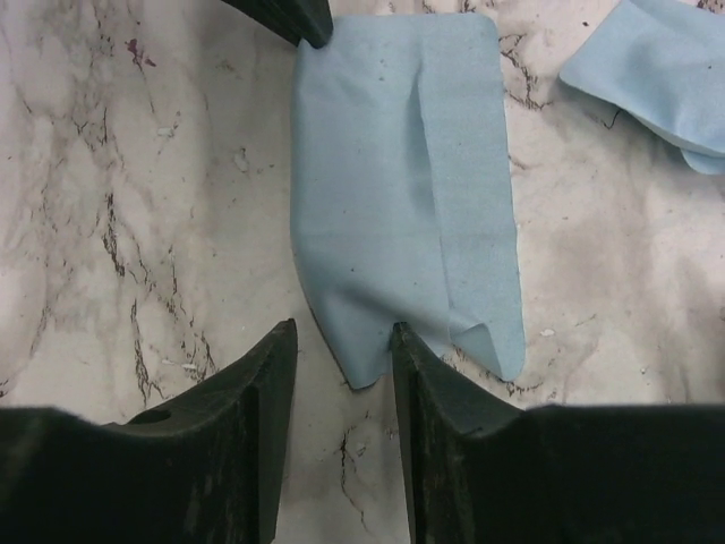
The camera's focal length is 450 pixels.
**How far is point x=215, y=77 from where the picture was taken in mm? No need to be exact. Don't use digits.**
one hundred sixty-five millimetres

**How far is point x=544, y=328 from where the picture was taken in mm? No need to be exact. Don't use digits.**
one hundred fifty-four millimetres

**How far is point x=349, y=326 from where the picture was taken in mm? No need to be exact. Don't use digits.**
one hundred forty-seven millimetres

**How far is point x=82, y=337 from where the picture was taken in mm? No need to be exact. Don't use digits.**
one hundred fifty-four millimetres

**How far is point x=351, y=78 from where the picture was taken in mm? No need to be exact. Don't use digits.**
one hundred sixty millimetres

